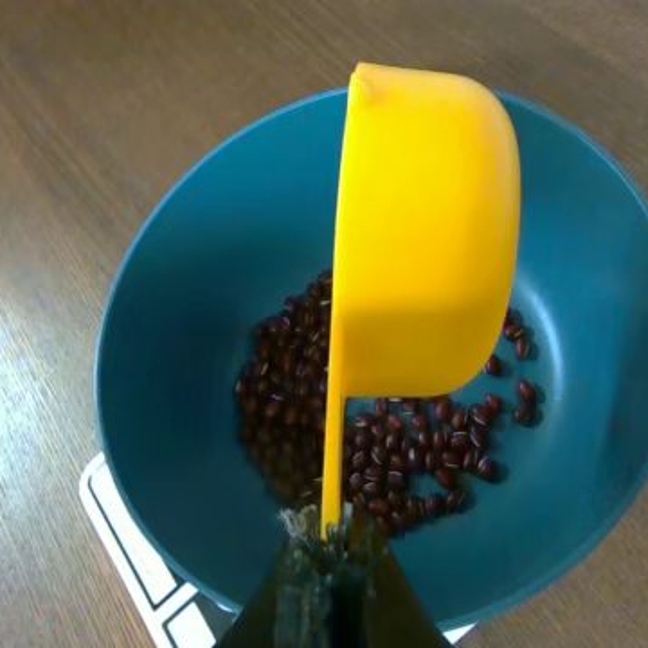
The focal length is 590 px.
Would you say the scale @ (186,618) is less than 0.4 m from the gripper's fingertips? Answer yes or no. Yes
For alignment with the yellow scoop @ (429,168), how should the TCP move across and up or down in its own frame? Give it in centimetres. Right by 1.5 cm, up by 5.4 cm
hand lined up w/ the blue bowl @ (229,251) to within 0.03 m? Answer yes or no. No
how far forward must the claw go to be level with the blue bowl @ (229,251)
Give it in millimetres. 144 mm
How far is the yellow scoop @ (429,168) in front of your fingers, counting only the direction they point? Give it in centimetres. 3.0 cm
